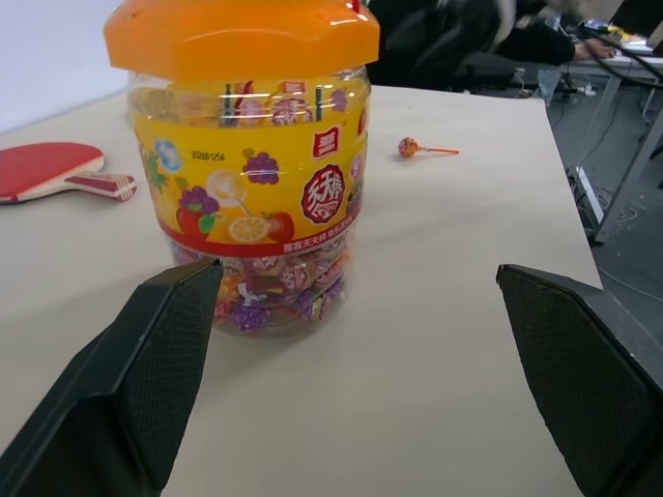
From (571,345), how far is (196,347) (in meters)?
0.07

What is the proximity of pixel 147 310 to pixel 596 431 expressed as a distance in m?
0.08

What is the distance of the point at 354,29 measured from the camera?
184mm

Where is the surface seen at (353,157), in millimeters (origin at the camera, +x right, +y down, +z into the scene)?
(12, -51, 226)

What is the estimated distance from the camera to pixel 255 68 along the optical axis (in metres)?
0.17

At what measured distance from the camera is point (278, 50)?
0.560 feet

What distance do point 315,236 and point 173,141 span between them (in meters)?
0.09

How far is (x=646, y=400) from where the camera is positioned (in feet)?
0.19

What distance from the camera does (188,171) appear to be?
0.654ft

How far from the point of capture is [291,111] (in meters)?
0.19

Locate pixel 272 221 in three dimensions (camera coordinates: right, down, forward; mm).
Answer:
(-31, -16, 217)

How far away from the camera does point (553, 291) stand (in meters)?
0.08

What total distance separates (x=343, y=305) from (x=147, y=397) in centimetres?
22.6

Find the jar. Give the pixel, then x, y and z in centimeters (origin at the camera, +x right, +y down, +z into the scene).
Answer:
(250, 166), at (-3.9, -4.1, 19.6)

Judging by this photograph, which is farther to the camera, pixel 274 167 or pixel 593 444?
pixel 274 167

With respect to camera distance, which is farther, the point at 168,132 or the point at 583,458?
the point at 168,132

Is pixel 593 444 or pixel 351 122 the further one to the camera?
pixel 351 122

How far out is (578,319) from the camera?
2.79 inches
